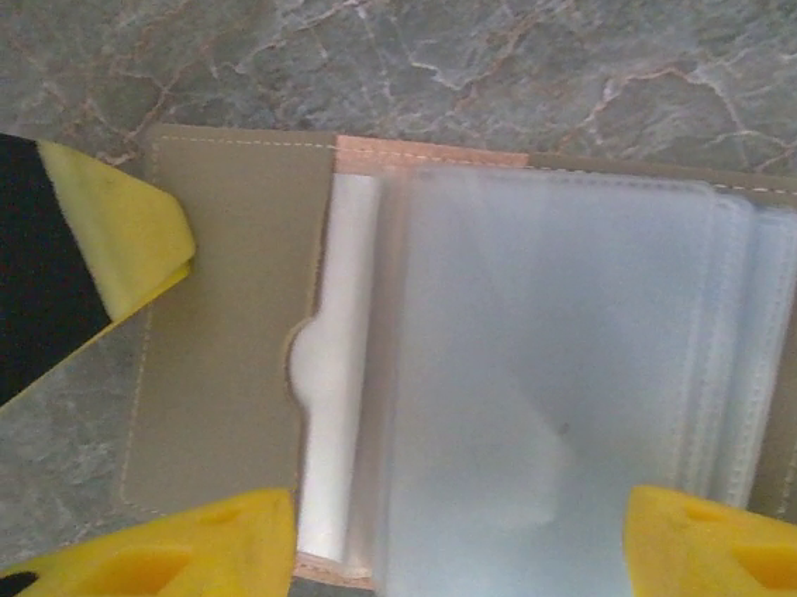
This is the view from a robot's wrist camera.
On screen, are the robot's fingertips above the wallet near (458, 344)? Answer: no
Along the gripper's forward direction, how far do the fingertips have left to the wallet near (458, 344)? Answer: 0.022 meters
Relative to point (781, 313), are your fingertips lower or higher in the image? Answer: lower
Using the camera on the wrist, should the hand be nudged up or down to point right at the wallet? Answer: up
